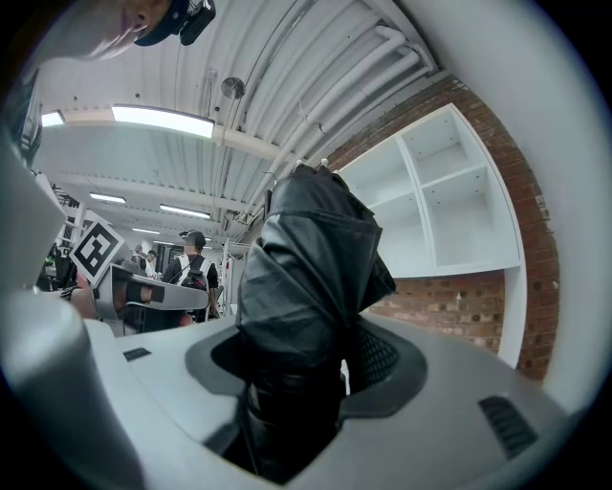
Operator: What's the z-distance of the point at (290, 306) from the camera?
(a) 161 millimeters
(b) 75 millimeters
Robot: b
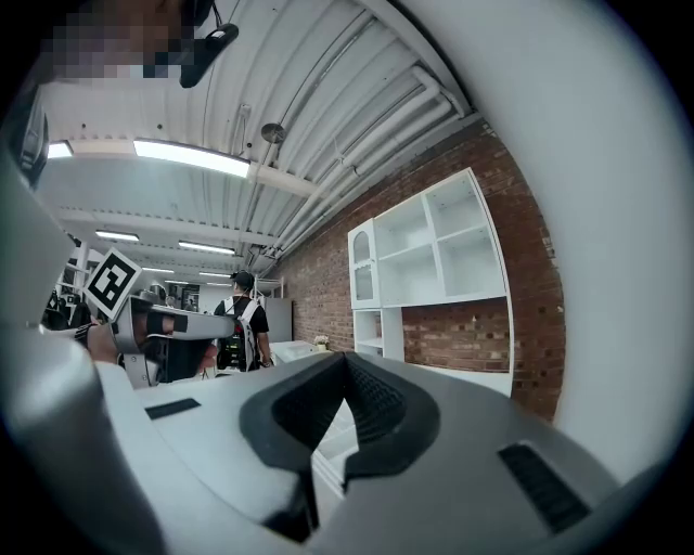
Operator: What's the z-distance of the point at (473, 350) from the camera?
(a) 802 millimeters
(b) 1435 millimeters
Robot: a
